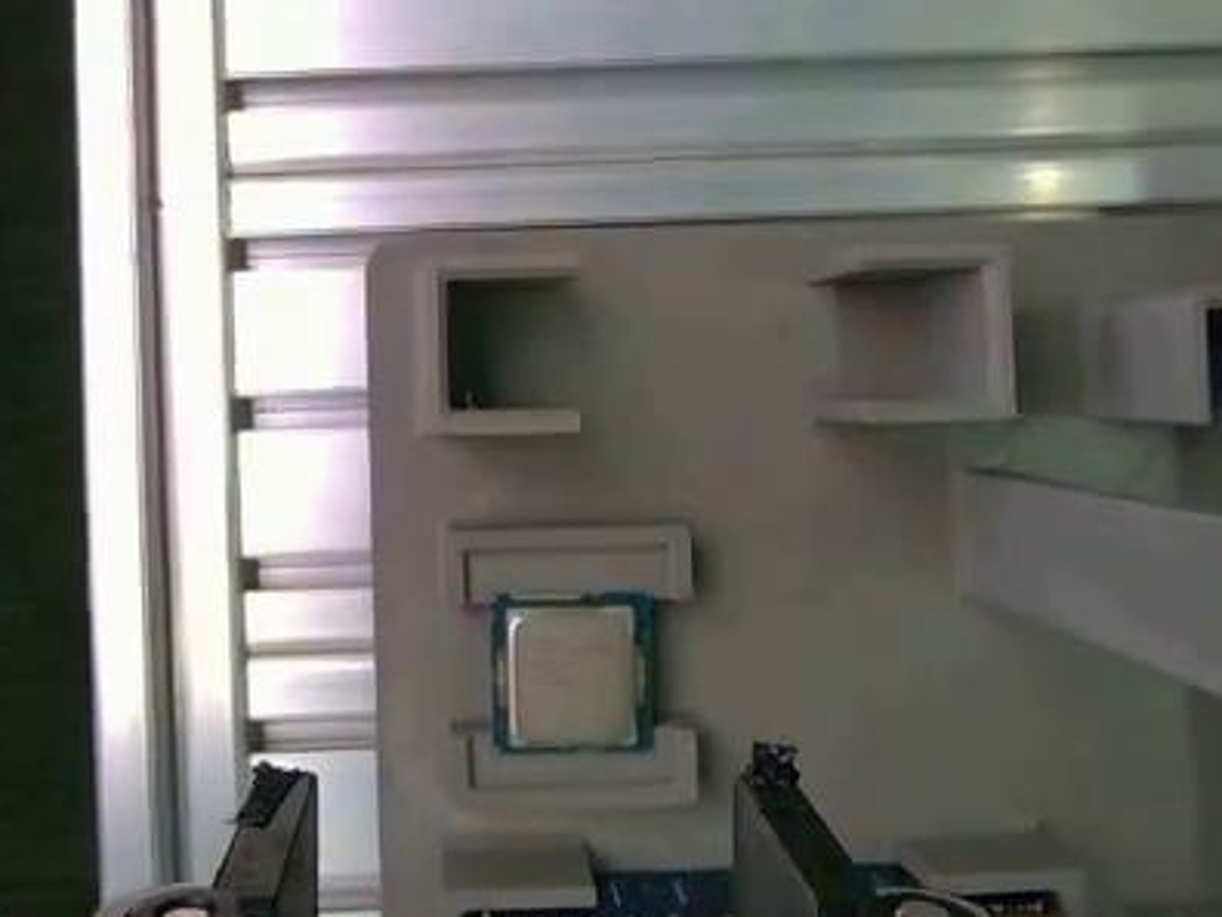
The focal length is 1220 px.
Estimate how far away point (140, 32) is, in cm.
30.9
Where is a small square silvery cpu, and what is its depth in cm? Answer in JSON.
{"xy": [569, 656], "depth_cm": 28.2}
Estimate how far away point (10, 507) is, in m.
1.14
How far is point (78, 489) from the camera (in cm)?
114.5
